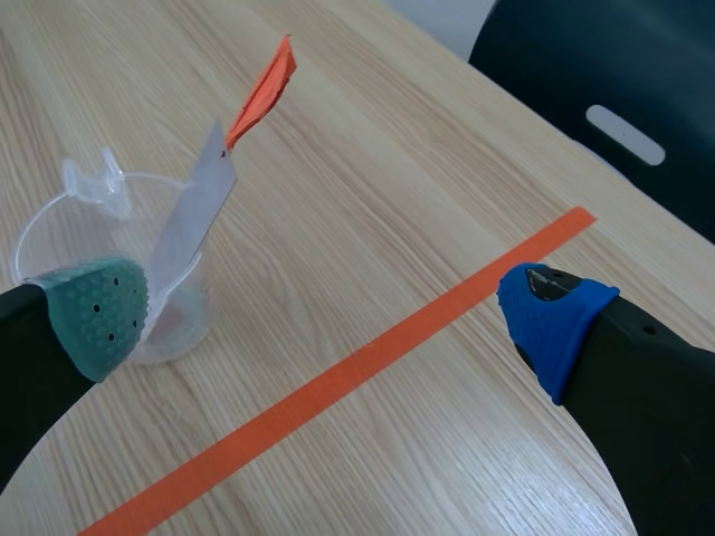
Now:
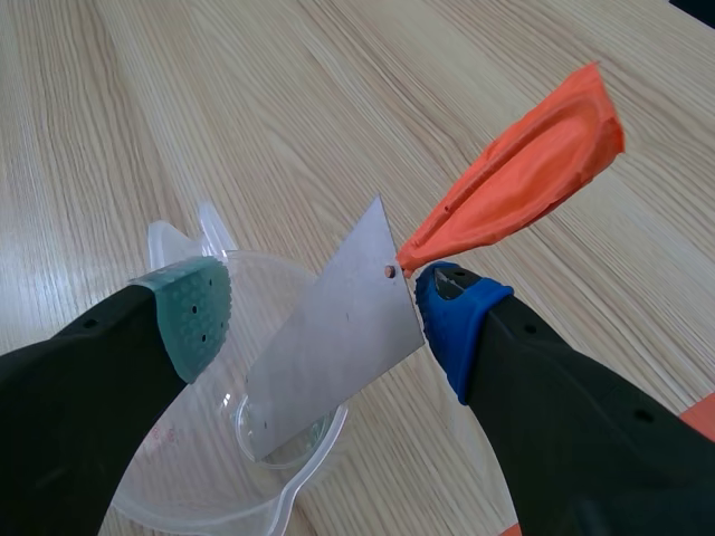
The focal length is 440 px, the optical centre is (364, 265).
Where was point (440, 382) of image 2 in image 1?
[284, 287]
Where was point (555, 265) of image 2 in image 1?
[368, 213]
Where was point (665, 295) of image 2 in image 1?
[437, 229]
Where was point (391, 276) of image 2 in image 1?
[223, 155]
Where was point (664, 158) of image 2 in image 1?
[444, 148]
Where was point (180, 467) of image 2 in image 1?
hidden
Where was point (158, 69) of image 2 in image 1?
[57, 71]
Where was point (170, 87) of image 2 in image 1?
[69, 86]
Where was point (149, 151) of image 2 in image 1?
[49, 134]
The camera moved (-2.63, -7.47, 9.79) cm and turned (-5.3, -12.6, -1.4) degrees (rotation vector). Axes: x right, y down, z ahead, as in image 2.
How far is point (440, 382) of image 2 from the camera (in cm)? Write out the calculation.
Match in image 1: (284, 287)
Lens distortion: small
Corrected for the turn = (284, 287) rotated by (5.3, 12.6, 1.4) degrees = (382, 245)
Disparity in y = 245 - 382 = -137 px
Pixels from centre = 245 - 265 = -20 px
Depth = (focal length * move down - pixels from centre * move ahead) / disparity = (440 * (-7.47) - (-20) * 9.79) / (-137) = (-3286.8 - (-195.8)) / (-137) = -3091 / (-137) = 22.6 cm
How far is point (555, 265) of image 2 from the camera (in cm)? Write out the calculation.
Match in image 1: (368, 213)
Lens distortion: small
Corrected for the turn = (368, 213) rotated by (5.3, 12.6, 1.4) degrees = (469, 170)
Disparity in y = 170 - 265 = -95 px
Pixels from centre = 170 - 265 = -95 px
Depth = (focal length * move down - pixels from centre * move ahead) / disparity = (440 * (-7.47) - (-95) * 9.79) / (-95) = (-3286.8 - (-930.05)) / (-95) = -2356.75 / (-95) = 24.8 cm
